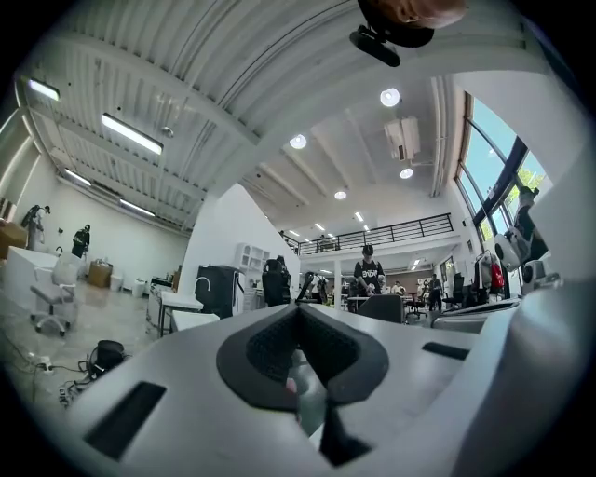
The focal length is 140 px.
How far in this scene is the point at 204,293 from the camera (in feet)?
5.67

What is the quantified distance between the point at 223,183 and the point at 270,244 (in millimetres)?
2907

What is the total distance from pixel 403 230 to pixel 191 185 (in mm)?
7342

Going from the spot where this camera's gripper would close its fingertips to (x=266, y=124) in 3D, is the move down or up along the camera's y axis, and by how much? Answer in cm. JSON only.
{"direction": "up", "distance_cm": 141.9}

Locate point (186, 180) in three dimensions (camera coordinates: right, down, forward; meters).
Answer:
(-2.274, -1.162, 2.338)

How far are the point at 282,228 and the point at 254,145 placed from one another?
746.7cm

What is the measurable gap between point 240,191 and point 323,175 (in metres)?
4.21

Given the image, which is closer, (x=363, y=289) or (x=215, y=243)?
(x=363, y=289)

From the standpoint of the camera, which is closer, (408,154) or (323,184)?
(408,154)

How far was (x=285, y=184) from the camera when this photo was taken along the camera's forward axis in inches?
276.11

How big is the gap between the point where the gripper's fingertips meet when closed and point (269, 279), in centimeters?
156.1

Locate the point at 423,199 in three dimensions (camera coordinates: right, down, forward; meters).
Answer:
(5.603, -1.627, 4.866)

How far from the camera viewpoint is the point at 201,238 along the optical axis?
7.603 feet

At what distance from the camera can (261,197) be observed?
802.3cm

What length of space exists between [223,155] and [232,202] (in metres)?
2.03

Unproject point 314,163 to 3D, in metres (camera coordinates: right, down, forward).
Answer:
(0.783, -3.297, 5.877)

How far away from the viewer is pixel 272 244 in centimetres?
489.6

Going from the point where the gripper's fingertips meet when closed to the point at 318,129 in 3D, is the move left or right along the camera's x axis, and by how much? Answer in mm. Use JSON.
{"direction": "right", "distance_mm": 757}

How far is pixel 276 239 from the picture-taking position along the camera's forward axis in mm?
5107

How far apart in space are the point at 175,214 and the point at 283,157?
4.73m

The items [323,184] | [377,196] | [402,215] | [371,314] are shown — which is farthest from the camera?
[323,184]

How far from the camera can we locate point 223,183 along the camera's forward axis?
2.18m

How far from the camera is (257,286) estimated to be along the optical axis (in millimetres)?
3814

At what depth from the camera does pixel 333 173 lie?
631.5 centimetres

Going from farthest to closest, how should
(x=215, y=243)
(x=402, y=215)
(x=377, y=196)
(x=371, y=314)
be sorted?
(x=377, y=196), (x=402, y=215), (x=215, y=243), (x=371, y=314)

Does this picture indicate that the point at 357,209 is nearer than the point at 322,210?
Yes

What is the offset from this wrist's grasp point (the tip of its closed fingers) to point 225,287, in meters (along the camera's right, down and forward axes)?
(-1.105, 0.736, 1.848)
